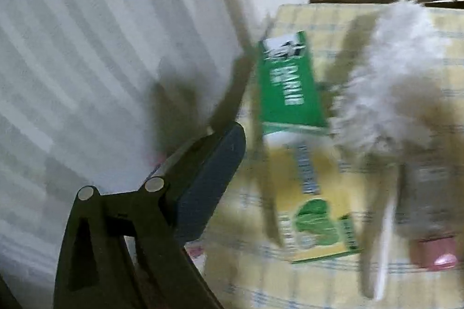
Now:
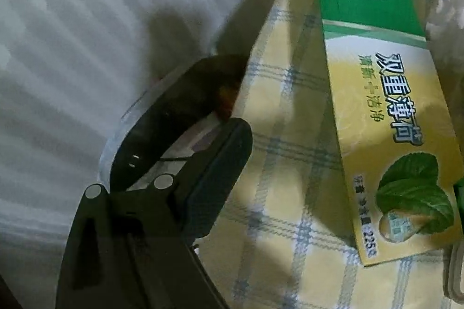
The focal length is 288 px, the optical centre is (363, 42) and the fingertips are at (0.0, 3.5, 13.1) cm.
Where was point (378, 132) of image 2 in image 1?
[293, 188]
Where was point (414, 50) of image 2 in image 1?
[317, 138]
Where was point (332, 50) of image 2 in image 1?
[267, 141]
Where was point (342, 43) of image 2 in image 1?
[272, 137]
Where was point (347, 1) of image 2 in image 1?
[276, 108]
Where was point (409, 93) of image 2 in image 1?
[313, 164]
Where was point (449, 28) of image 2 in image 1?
[343, 119]
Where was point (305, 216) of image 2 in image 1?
[251, 234]
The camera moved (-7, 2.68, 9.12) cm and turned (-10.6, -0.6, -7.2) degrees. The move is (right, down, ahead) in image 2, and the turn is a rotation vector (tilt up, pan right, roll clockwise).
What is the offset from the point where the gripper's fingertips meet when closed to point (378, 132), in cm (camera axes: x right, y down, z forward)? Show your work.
Match in image 1: (293, 188)
Lens distortion: too large to triangulate
Depth ≈ 12.5 cm
Right of the camera ≈ 0.7 cm
Down from the camera ≈ 4.1 cm
From the fingertips = (right, down, depth) − fingertips = (0.7, 4.1, 12.5) − (0.0, 3.5, 13.1) = (0.7, 0.6, -0.6) cm
Would the fingertips close on that exact spot? yes
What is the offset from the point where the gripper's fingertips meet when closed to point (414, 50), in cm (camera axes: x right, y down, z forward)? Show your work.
Match in image 1: (317, 138)
Lens distortion: small
Corrected for the turn = (317, 138) rotated by (10.6, 0.6, 7.2) degrees = (314, 76)
Disparity in x = 314 − 414 = -100 px
Pixels from centre = 314 − 363 = -49 px
Depth = (focal length × move right − pixels from centre × move ahead) ÷ disparity = (288 × (-7) − (-49) × 9.12) ÷ (-100) = (-2016 − (-446.88)) ÷ (-100) = -1569.12 ÷ (-100) = 15.7 cm
Right of the camera = (x − centre x) × depth ÷ focal length = (414 − 363) × 15.7 ÷ 288 = 2.8 cm
Down from the camera = (y − centre y) × depth ÷ focal length = (50 − 42) × 15.7 ÷ 288 = 0.4 cm
From the fingertips = (right, down, depth) − fingertips = (2.8, 0.4, 15.7) − (0.0, 3.5, 13.1) = (2.8, -3.1, 2.6) cm
Would the fingertips close on that exact spot? no
